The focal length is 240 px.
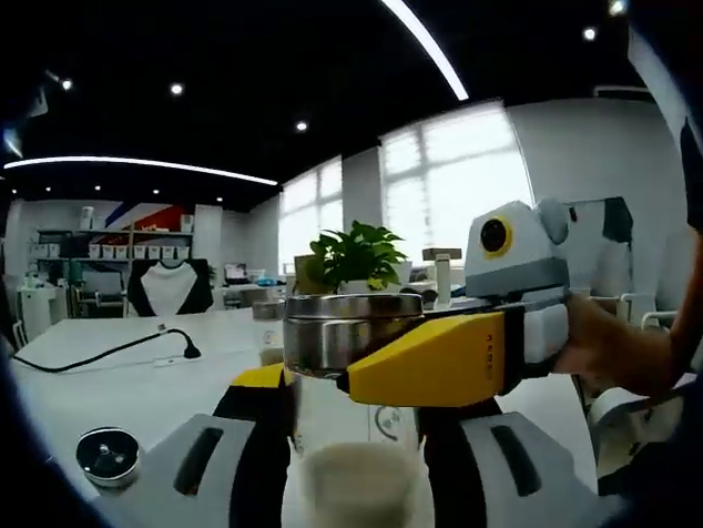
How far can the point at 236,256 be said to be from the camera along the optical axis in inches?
192.04

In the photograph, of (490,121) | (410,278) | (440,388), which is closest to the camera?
(440,388)

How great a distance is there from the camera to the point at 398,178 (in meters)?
2.634

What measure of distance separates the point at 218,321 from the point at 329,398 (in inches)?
32.87

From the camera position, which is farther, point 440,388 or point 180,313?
point 180,313

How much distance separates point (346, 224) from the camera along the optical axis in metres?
3.109

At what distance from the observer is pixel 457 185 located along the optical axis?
216.9 centimetres

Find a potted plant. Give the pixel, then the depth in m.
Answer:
(356, 256), 0.889 m

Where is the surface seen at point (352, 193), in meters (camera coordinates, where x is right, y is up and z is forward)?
(0.005, 0.949, 3.049)

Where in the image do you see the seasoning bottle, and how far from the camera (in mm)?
(353, 332), 70 mm

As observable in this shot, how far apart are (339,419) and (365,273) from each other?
0.831 metres

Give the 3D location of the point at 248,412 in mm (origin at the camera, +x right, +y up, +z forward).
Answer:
(-37, -53, 66)

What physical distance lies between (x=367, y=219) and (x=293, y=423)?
2886mm

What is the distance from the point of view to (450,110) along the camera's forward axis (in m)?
2.090

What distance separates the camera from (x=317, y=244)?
0.968 m

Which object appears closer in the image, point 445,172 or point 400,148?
point 445,172

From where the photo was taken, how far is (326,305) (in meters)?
0.073

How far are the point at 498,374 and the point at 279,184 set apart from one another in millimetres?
4762

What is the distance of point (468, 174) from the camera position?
6.814 ft

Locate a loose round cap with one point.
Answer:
(107, 456)
